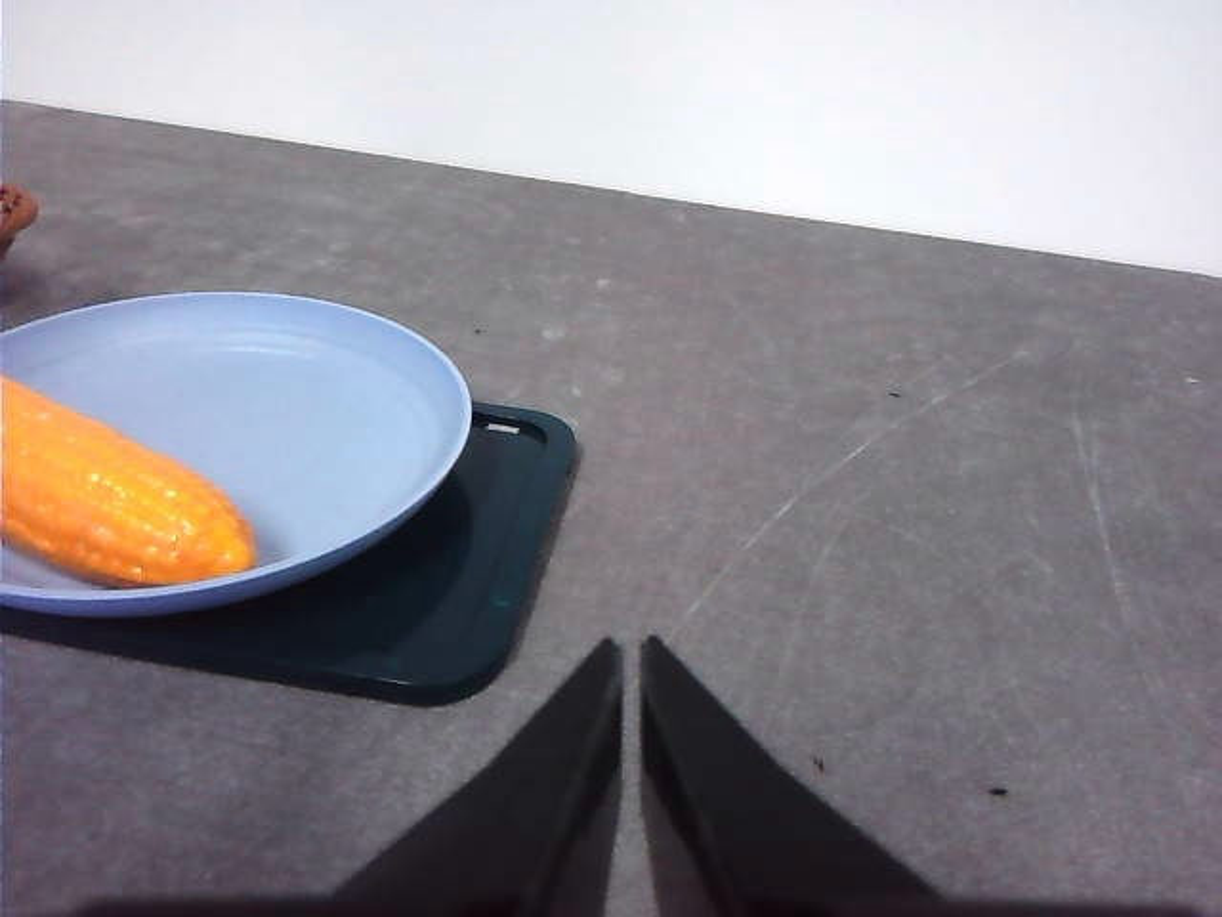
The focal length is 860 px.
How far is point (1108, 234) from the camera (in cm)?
68.5
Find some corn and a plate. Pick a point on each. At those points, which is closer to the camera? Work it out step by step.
Corn: pixel (100, 505), depth ≈ 25.8 cm
Plate: pixel (325, 415), depth ≈ 36.6 cm
Compare the depths: 25.8 < 36.6
Closer to the camera: corn
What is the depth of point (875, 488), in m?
0.39
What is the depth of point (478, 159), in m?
0.72
